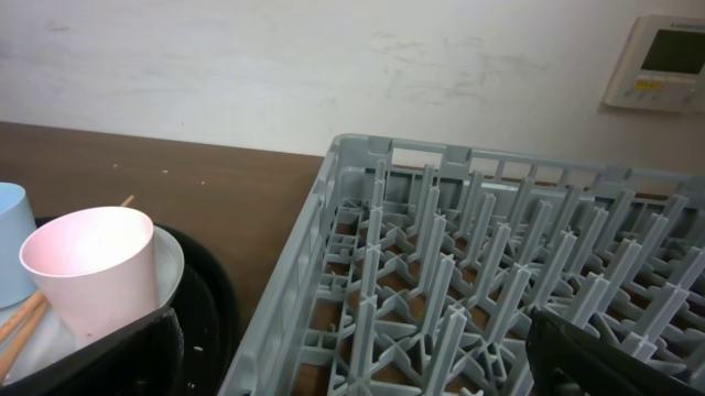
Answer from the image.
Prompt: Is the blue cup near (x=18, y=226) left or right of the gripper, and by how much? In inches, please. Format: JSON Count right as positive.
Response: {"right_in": -10.2}

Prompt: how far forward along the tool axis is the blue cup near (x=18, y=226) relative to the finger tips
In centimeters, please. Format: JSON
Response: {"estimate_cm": 16.9}

